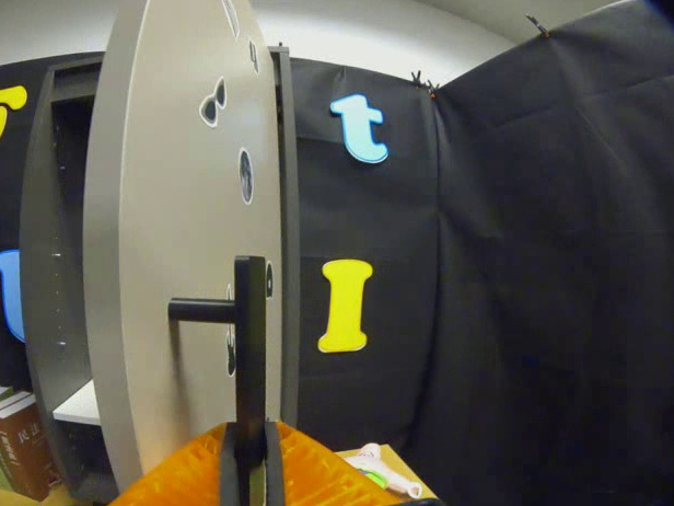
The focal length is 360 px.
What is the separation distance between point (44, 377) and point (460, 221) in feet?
3.936

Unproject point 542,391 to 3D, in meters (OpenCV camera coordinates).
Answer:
(0.587, 0.403, 0.793)

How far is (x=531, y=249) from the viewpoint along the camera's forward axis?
34.70 inches

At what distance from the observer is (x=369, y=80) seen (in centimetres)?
114.5

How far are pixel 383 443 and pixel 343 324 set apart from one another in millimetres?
636

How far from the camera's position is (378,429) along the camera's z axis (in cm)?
122.9

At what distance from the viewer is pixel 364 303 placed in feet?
3.790

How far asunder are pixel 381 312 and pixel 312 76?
92.4cm

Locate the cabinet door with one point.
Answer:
(172, 223)

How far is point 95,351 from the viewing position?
0.090 m

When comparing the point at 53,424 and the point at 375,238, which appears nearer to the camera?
the point at 53,424

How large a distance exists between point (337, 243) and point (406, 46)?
1.033 m

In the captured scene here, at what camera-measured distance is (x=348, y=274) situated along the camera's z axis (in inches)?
44.41

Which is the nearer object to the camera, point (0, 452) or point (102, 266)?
point (102, 266)

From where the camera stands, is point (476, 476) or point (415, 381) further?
point (415, 381)

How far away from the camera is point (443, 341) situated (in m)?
1.211

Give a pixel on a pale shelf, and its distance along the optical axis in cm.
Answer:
(80,404), 41.2 cm

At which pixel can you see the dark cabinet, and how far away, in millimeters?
[54, 278], 419 millimeters

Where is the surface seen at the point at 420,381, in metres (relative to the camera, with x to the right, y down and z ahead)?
(0.339, 0.542, 1.261)

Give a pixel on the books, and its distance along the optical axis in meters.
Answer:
[12, 441], 0.369 meters

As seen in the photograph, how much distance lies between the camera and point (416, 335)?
4.044ft
